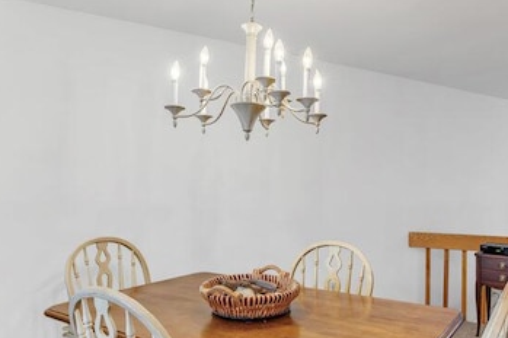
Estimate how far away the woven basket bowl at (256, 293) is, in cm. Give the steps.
Edge pixels: (206, 303), (300, 286)
Real span ≈ 35.0 cm
Span in pixels = √((300 − 206)² + (303 − 286)²) = 96 px
Focal length ≈ 450 px
Distance = focal length × real span ÷ span in pixels = 450 × 35.0 ÷ 96 = 164.1 cm
